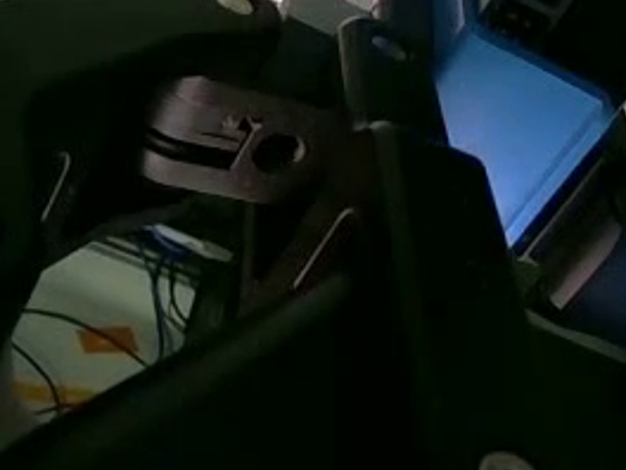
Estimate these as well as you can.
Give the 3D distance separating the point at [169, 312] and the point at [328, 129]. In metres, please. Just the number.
1.338
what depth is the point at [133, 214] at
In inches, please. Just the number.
4.4
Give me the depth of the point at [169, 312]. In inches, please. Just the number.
56.2
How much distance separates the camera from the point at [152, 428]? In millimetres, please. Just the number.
67
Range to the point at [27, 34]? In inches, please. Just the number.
3.6
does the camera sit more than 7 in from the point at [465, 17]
No
